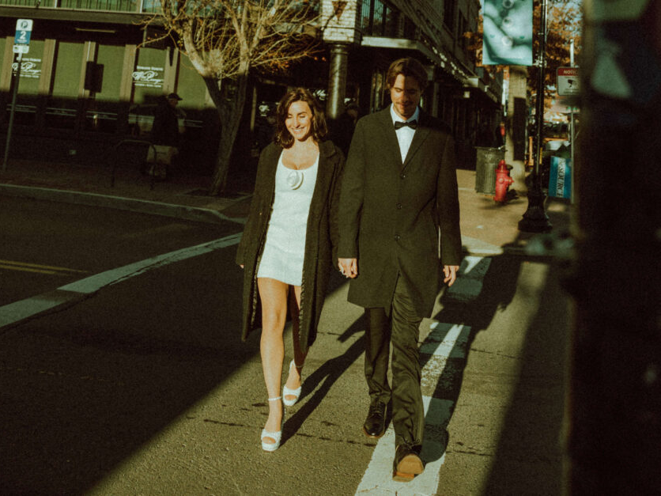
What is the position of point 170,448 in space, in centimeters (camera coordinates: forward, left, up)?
(379, 86, -107)

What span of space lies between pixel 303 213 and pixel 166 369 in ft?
5.67

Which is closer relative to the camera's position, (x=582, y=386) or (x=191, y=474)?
(x=582, y=386)

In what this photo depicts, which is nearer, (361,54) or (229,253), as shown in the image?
(229,253)

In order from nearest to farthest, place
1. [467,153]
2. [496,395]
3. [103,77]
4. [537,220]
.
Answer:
[496,395], [537,220], [103,77], [467,153]

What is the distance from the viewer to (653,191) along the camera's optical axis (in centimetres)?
101

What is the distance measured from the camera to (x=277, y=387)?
4035 millimetres

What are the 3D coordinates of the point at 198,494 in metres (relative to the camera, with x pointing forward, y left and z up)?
(3.32, 0.62, -1.15)

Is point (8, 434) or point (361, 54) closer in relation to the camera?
point (8, 434)

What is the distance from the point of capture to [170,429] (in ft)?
13.2

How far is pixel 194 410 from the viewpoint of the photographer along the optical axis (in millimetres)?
4339

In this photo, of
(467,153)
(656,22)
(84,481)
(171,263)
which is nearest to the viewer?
(656,22)

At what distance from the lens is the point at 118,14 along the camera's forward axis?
62.9 ft

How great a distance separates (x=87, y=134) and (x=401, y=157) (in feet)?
58.9

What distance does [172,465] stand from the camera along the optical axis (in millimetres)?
3595

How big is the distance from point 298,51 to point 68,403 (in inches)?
637

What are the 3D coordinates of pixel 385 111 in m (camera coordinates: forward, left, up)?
(3.99, -0.31, 0.77)

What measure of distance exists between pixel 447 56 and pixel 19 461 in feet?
91.6

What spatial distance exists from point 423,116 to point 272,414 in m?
1.84

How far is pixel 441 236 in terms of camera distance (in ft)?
13.0

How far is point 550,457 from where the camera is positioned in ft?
12.7

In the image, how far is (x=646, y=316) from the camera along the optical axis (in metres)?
1.03

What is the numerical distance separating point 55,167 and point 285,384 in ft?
51.4
